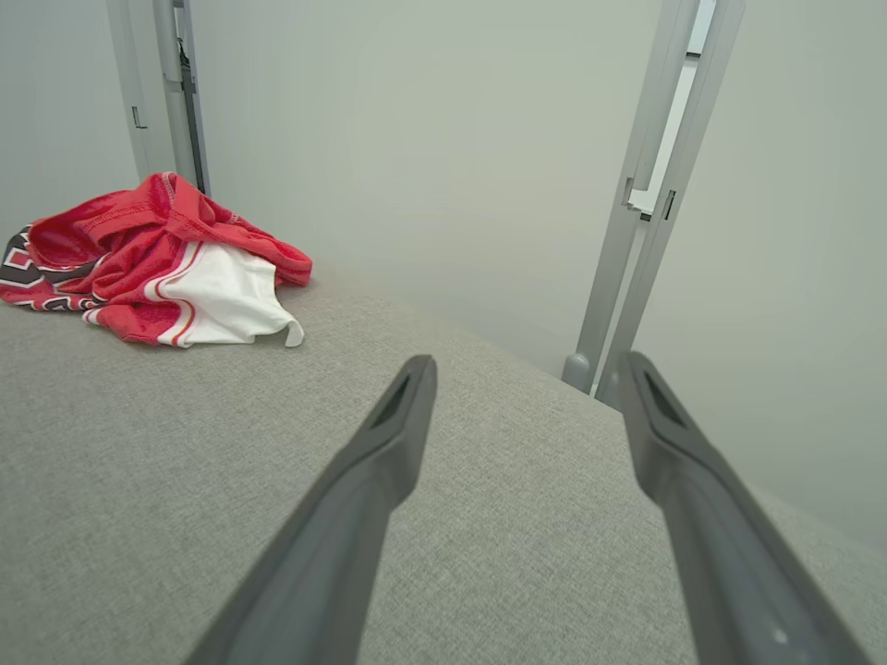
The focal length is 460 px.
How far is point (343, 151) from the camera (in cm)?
83.4
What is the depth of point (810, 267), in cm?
48.4
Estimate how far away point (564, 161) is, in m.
0.607
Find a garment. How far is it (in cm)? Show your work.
Pixel: (158, 263)
Opposite edges: (36, 221), (277, 296)
Size in pixels = sqrt((277 - 36)**2 + (296 - 221)**2) = 252 px
True size ~ 20.0 cm
Distance = focal length * true size / size in pixels = 460 * 20.0 / 252 = 36.5 cm
